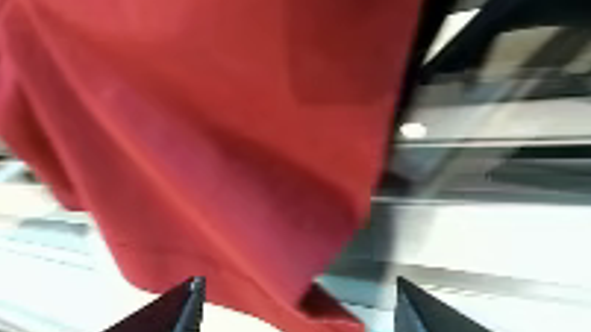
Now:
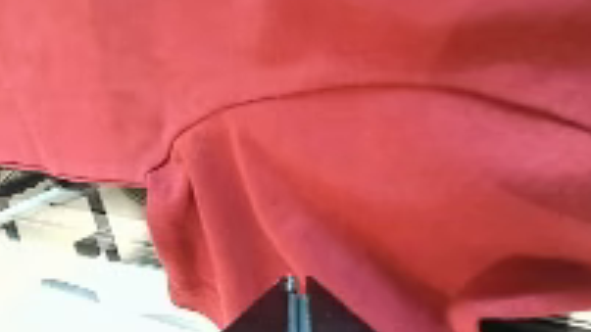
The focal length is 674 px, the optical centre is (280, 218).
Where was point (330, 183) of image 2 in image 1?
[115, 32]
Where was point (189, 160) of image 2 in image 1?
[7, 48]
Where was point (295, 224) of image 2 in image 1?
[110, 90]
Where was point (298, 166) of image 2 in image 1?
[87, 23]
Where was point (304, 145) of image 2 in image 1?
out of view
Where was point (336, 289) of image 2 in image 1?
[159, 147]
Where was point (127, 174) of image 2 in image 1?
out of view
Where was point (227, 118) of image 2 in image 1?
out of view
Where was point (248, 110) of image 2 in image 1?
out of view
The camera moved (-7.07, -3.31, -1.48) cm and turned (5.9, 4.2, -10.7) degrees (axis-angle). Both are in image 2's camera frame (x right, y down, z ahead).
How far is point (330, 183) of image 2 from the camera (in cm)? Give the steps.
In image 1: (115, 32)
Lens distortion: small
Corrected for the turn = (115, 32) rotated by (-5.9, -4.2, 10.7) degrees = (98, 70)
Disparity in x = 98 - 330 = -232 px
Pixels from centre = 98 - 280 = -182 px
Depth = (focal length · move right - pixels from centre · move ahead) / disparity = (674 · (-7.07) - (-182) · (-1.48)) / (-232) = (-4765.18 - 269.36) / (-232) = -5034.54 / (-232) = 21.7 cm
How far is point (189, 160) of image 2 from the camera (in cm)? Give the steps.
In image 1: (7, 48)
Lens distortion: small
Corrected for the turn = (7, 48) rotated by (-5.9, -4.2, 10.7) degrees = (-14, 64)
Disparity in x = -14 - 189 = -203 px
Pixels from centre = -14 - 280 = -294 px
Depth = (focal length · move right - pixels from centre · move ahead) / disparity = (674 · (-7.07) - (-294) · (-1.48)) / (-203) = (-4765.18 - 435.12) / (-203) = -5200.3 / (-203) = 25.6 cm
